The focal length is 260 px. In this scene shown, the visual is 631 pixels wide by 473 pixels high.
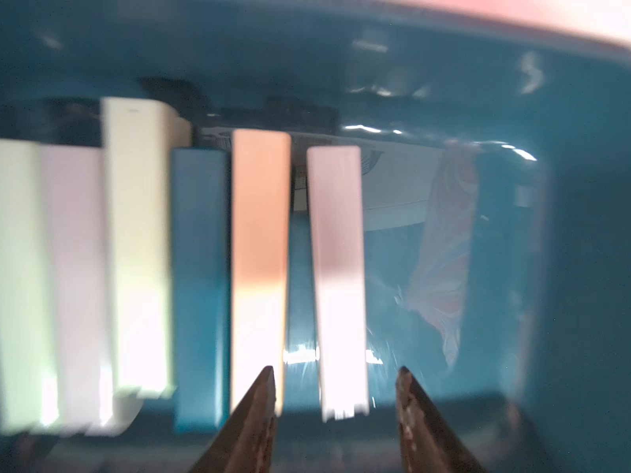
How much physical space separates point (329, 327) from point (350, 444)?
0.337ft

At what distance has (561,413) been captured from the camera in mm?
165

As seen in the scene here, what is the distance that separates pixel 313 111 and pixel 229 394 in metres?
0.156

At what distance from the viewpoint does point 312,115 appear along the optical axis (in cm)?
15.7

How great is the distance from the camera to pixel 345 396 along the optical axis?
0.487 ft

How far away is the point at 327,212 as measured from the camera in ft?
0.442

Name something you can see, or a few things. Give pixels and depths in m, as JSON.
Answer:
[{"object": "grey case", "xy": [336, 266], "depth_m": 0.139}]

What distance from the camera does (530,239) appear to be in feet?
0.580

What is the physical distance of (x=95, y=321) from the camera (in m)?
0.137

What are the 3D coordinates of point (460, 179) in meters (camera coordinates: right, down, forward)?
(0.096, -0.036, 0.169)

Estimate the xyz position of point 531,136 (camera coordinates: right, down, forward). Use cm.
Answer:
(13.5, -5.8, 15.6)

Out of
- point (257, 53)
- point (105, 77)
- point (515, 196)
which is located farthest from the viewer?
point (515, 196)

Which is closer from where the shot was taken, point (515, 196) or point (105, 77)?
point (105, 77)

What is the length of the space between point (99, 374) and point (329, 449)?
0.147m

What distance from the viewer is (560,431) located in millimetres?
163

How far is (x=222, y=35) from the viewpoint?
0.106 meters

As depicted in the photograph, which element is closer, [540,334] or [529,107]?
[529,107]

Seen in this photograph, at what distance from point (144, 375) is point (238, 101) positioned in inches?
5.69
